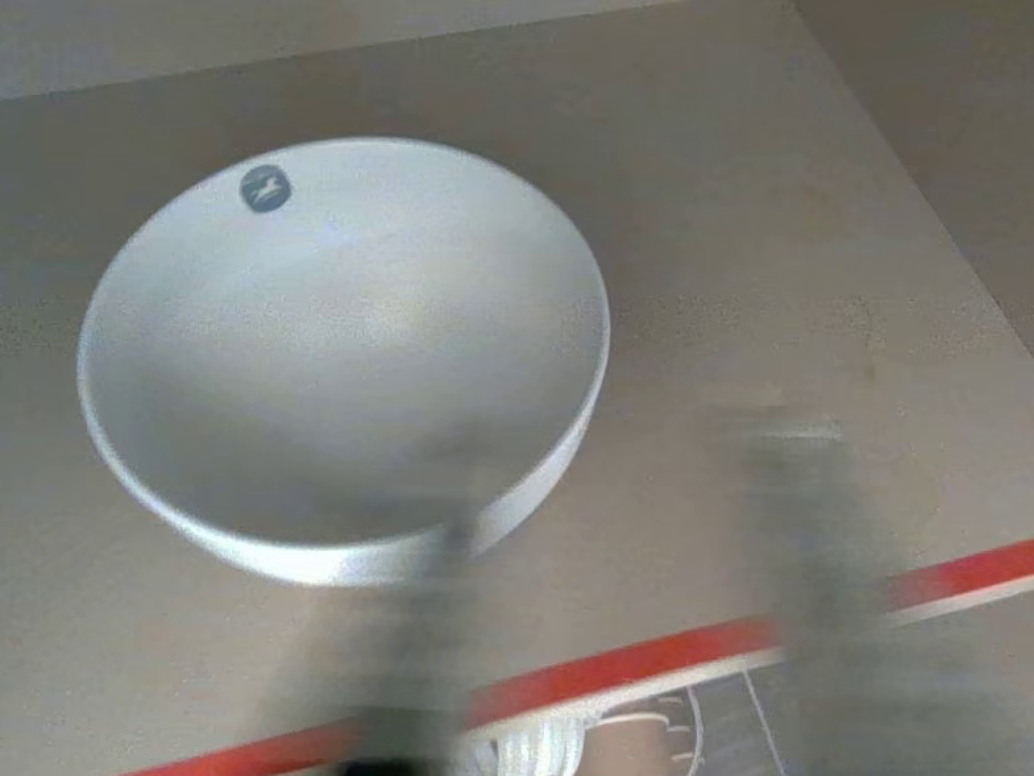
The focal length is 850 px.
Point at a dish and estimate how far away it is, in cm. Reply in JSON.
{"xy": [337, 344], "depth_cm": 21.1}
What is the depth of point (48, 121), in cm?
31.4
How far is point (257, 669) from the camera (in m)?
0.216
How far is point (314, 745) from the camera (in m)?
0.209
